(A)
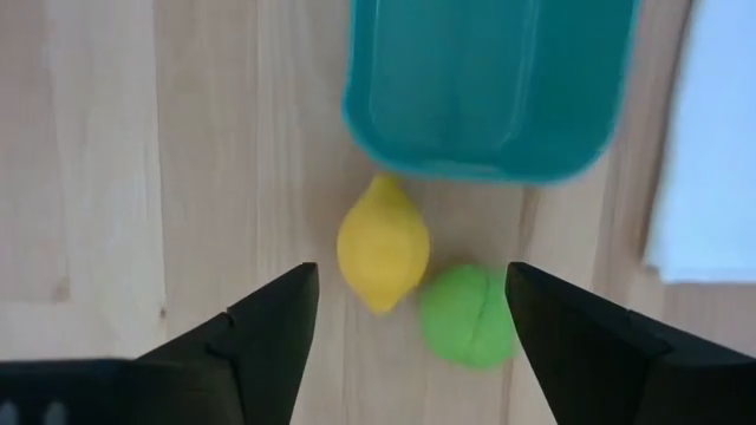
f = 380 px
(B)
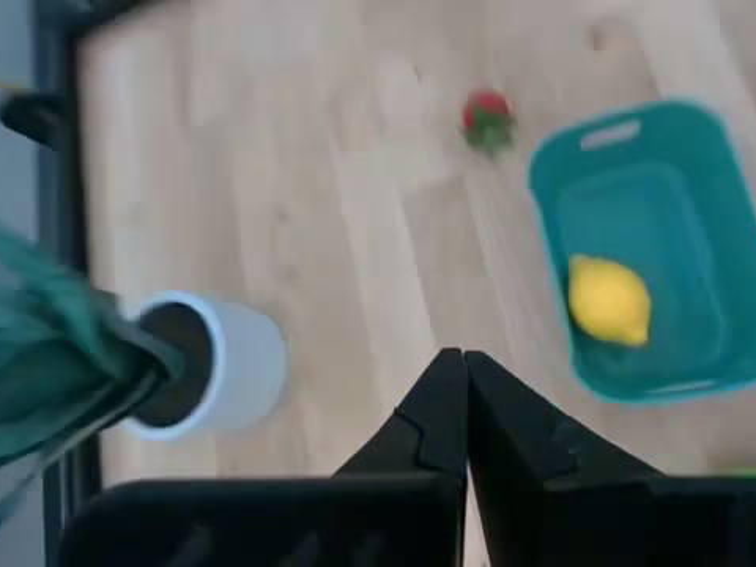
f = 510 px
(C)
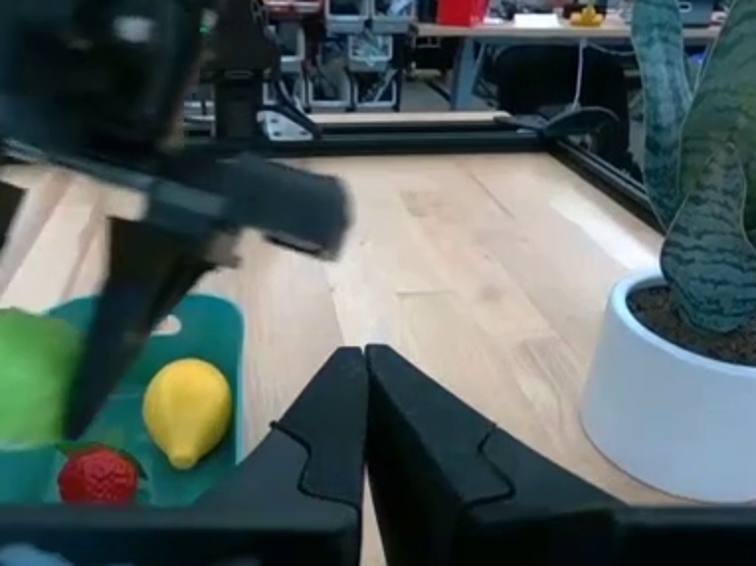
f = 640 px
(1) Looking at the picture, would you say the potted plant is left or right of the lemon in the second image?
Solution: left
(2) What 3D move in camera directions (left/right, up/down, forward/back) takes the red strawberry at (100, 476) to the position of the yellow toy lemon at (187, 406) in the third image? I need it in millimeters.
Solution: 34 millimeters right, then 25 millimeters up, then 23 millimeters forward
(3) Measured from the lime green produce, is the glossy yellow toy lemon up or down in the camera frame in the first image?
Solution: up
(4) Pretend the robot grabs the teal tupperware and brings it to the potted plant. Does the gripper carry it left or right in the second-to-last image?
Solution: left
